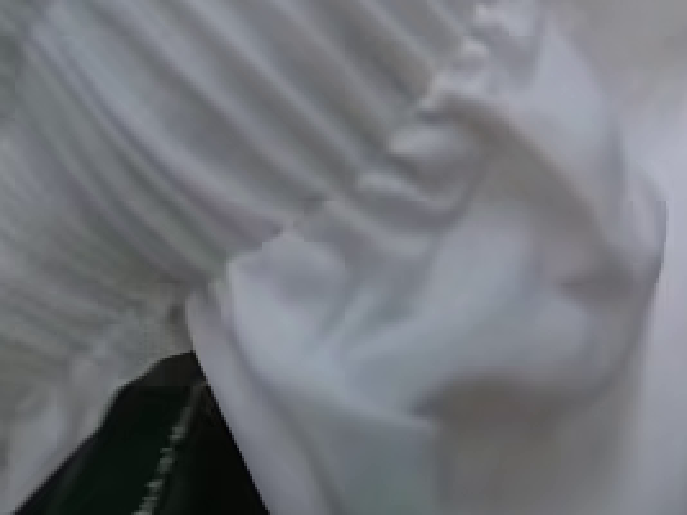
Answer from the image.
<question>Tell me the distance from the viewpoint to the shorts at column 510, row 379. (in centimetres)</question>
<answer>I'd estimate 7.2 centimetres.</answer>
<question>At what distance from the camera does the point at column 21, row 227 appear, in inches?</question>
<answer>I'd say 3.1 inches.</answer>
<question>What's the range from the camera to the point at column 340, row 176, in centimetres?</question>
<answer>It's roughly 7.2 centimetres from the lens.</answer>
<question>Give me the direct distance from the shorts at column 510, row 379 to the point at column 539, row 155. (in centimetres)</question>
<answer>approx 1.6 centimetres</answer>
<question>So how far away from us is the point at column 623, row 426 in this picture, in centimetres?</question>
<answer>Maybe 9.4 centimetres.</answer>
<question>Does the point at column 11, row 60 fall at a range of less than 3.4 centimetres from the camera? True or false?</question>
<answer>false</answer>
